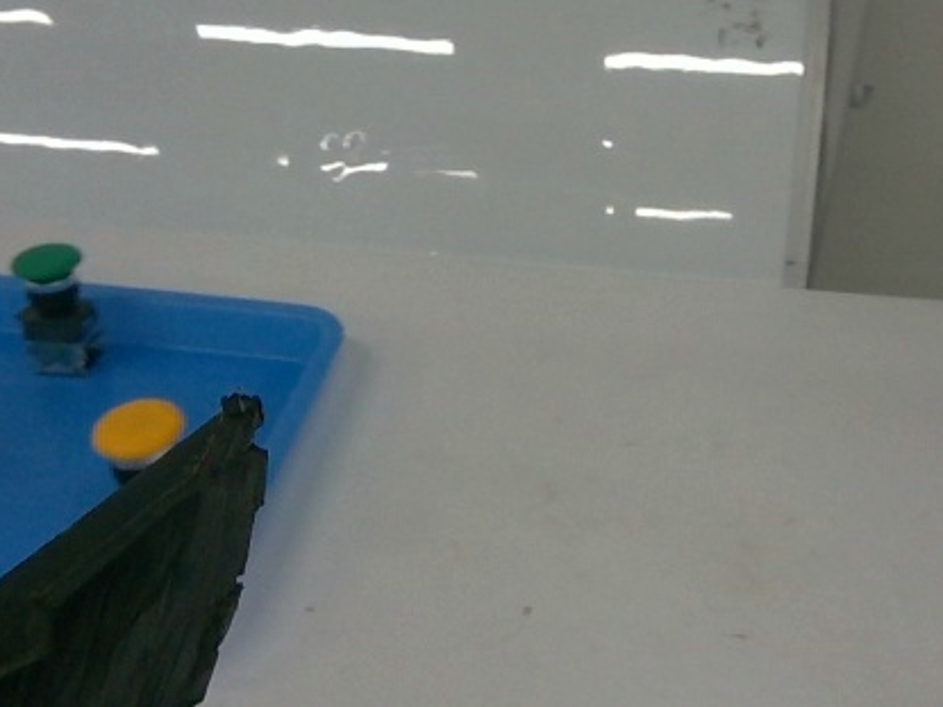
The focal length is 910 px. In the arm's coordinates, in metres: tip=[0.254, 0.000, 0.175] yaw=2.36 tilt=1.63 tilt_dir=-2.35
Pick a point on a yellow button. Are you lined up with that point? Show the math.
Yellow button: pixel (139, 430)
Going straight down, the gripper lands: below the picture
Error right in the picture ≈ -0.189 m
Error up in the picture ≈ 0.245 m
Picture right, in the arm's axes = (cos(yaw), sin(yaw)) = (cos(2.36), sin(2.36)) = (-0.710, 0.704)
Picture up, in the arm's axes = (-sin(yaw), cos(yaw)) = (-0.704, -0.710)
Move = error right * picture right + error up * picture up = -0.189 * (-0.710, 0.704) + 0.245 * (-0.704, -0.710) = (-0.038, -0.307) m
Target = tip + move = (0.254, 0.000) + (-0.038, -0.307) = (0.216, -0.307) m
Length of the move = sqrt((-0.038)^2 + (-0.307)^2) = 0.309 m
Lined up (within 0.02 m)? 0.309 >= 0.02, so no
